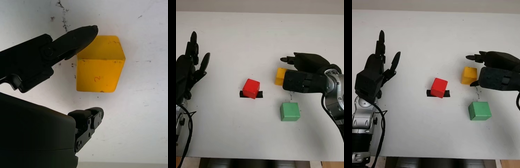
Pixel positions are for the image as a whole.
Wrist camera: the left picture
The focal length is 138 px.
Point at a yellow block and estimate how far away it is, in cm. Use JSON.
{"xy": [100, 63], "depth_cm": 13.6}
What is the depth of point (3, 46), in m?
0.19
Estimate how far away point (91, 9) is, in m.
0.14
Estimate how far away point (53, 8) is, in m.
0.15
